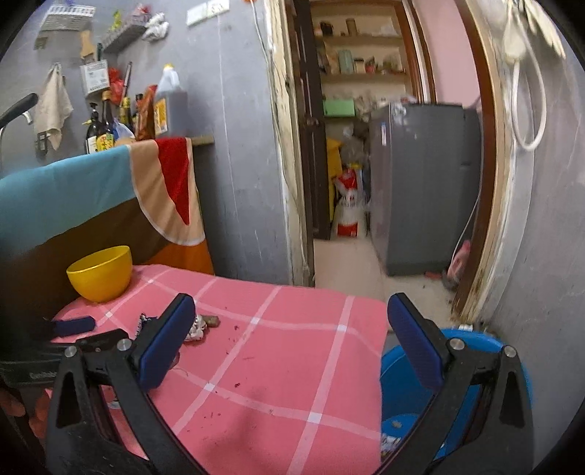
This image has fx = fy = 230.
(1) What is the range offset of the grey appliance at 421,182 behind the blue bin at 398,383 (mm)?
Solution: 563 mm
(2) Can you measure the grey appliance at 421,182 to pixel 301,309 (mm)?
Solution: 875 mm
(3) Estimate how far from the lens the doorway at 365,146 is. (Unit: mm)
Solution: 1312 mm
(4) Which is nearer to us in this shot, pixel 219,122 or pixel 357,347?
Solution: pixel 357,347
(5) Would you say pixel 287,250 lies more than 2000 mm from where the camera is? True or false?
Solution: false
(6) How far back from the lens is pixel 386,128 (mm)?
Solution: 846 mm
